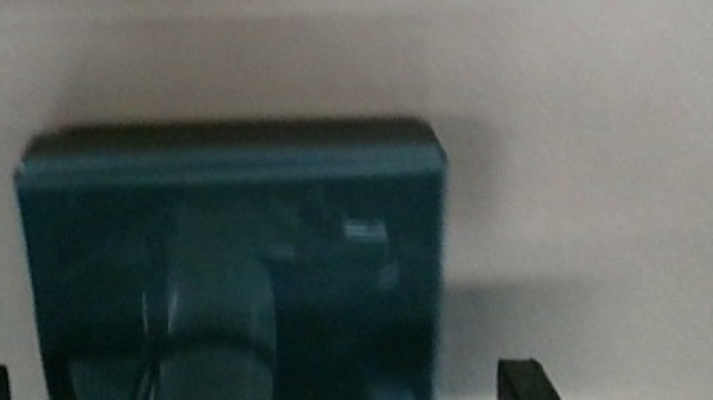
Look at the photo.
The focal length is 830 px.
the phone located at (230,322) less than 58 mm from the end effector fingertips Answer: Yes.
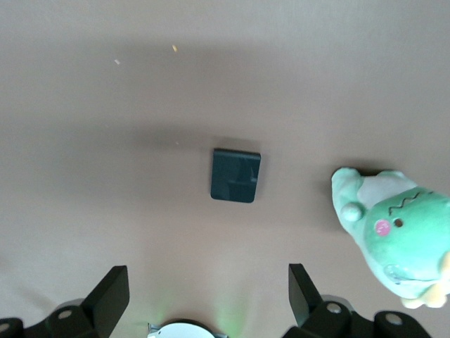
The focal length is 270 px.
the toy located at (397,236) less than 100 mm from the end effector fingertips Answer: No.
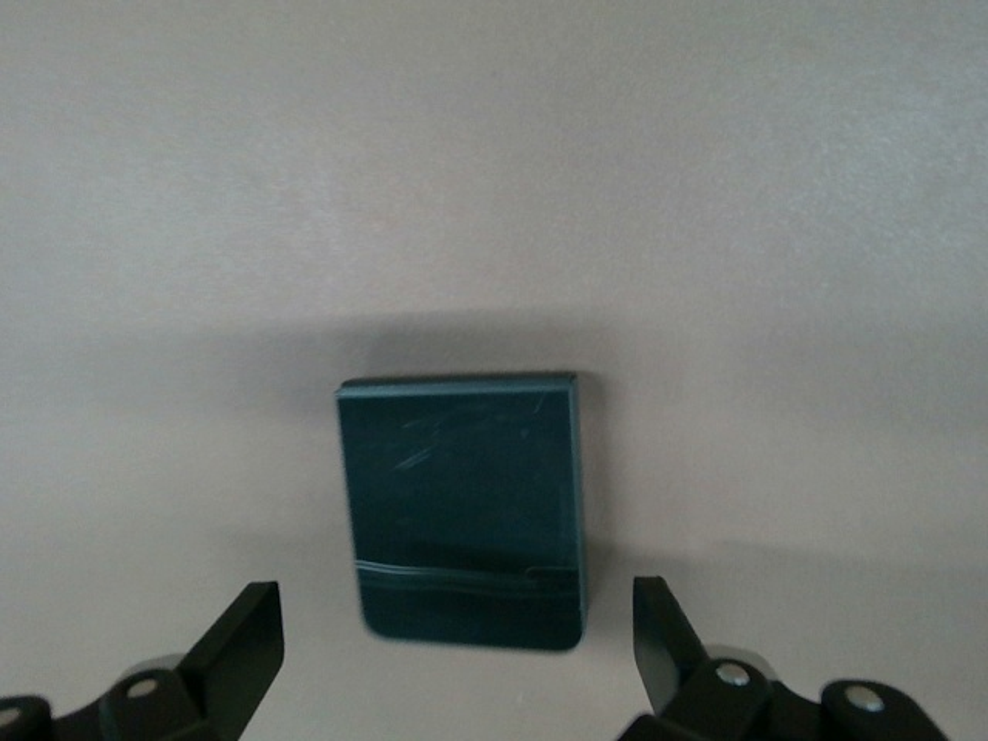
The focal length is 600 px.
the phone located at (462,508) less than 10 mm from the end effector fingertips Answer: No.
